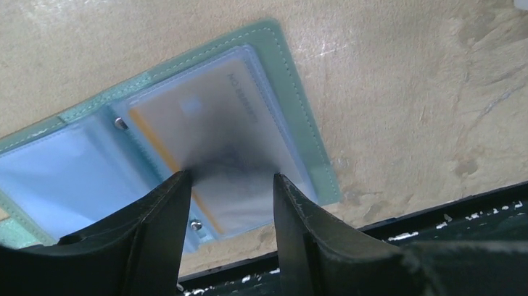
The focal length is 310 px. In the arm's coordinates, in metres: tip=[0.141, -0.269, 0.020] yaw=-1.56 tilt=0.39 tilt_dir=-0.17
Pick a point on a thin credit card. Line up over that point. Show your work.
Thin credit card: at (205, 121)
Spot straight below the gripper: (230, 166)
Offset right in the picture ≈ -0.011 m
Offset up in the picture ≈ 0.026 m
Picture right, in the arm's axes = (cos(yaw), sin(yaw)) = (cos(-1.56), sin(-1.56)) = (0.011, -1.000)
Picture up, in the arm's axes = (-sin(yaw), cos(yaw)) = (1.000, 0.011)
Move = offset right * picture right + offset up * picture up = -0.011 * (0.011, -1.000) + 0.026 * (1.000, 0.011) = (0.026, 0.011) m
New position = tip + move = (0.141, -0.269) + (0.026, 0.011) = (0.167, -0.258) m
Length of the move = sqrt(0.026^2 + 0.011^2) = 0.028 m
Lined up already (within 0.02 m)? 0.028 >= 0.02, so no
